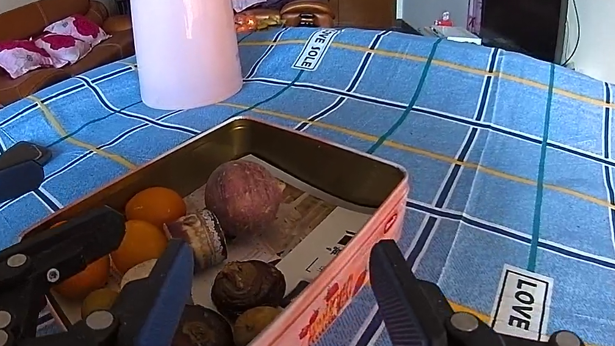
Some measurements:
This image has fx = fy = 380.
Q: Sorting by position in the frame with the lowest in the image listed first, which of the pink kettle at (183,22) or the purple round fruit at (244,199) comes first?
A: the purple round fruit
Q: Scanning the photo bottom row first and moving up, which gets encountered later, the purple round fruit at (244,199) or the pink kettle at (183,22)?
A: the pink kettle
